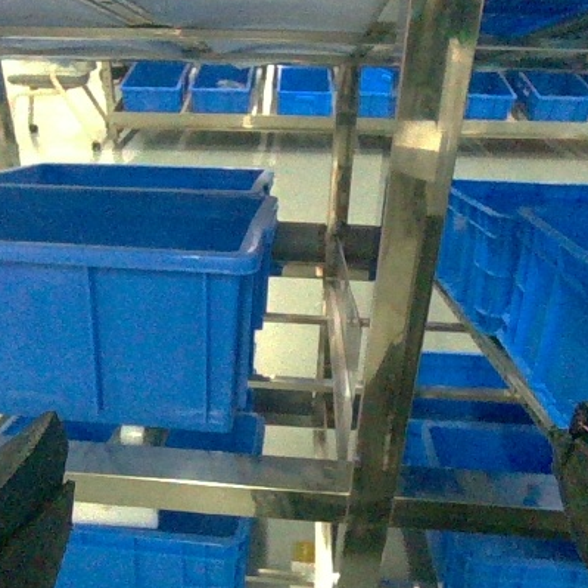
**Is the target, the steel upright post seen at 407,302, left or right of where the fingers are?**
right

**How far away along the pointing direction is the steel upright post seen at 407,302 from the gripper fingertips?**
26.7 cm

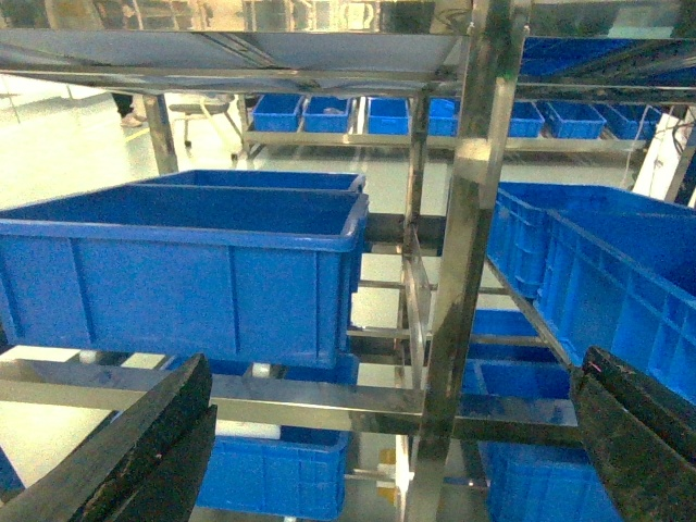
**Is the target, the shiny rail seen at 273,397, left or right of where the fingers are?**
left

**How far away along the pointing direction is the shiny rail seen at 273,397 from the gripper fingertips?**
28.7 cm

